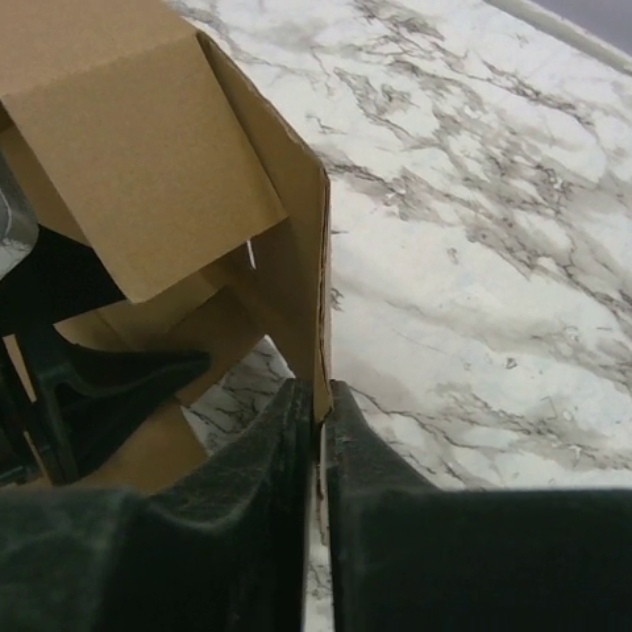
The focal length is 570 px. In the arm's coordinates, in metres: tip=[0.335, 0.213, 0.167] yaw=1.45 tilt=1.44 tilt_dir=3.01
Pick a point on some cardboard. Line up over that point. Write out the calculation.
Cardboard: pixel (162, 165)
Going straight down, the gripper lands at: (314, 525)
Offset right in the picture ≈ -0.044 m
Offset up in the picture ≈ 0.056 m
Picture right, in the arm's axes = (cos(yaw), sin(yaw)) = (cos(1.45), sin(1.45)) = (0.121, 0.993)
Picture up, in the arm's axes = (-sin(yaw), cos(yaw)) = (-0.993, 0.121)
Move = offset right * picture right + offset up * picture up = -0.044 * (0.121, 0.993) + 0.056 * (-0.993, 0.121) = (-0.061, -0.037) m
Goal = tip + move = (0.335, 0.213) + (-0.061, -0.037) = (0.274, 0.176) m
Distance to move = sqrt((-0.061)^2 + (-0.037)^2) = 0.071 m
Lined up already (within 0.02 m)? 0.071 >= 0.02, so no
